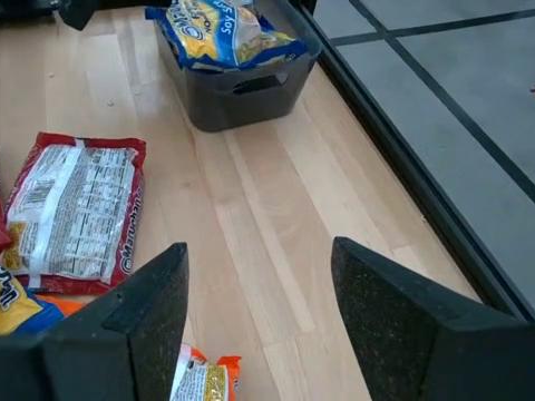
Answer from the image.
### Which of the gripper's sides, right or left, faces away from the red packet located at (80, 206) from the wrist camera's view?
[A] left
[B] right
[B]

### To get the red packet located at (80, 206) closer to the gripper, should someone slide it left or right in the camera image?
[A] left
[B] right
[B]

